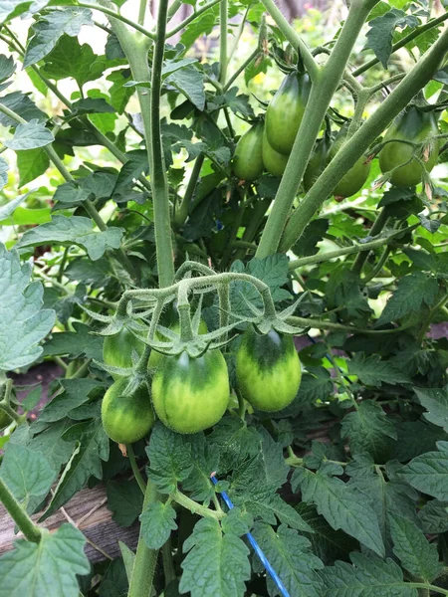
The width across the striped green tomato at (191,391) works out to 4.7 cm.
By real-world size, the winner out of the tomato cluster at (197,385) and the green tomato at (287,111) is the tomato cluster.
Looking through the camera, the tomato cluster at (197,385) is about 47.3 cm away.
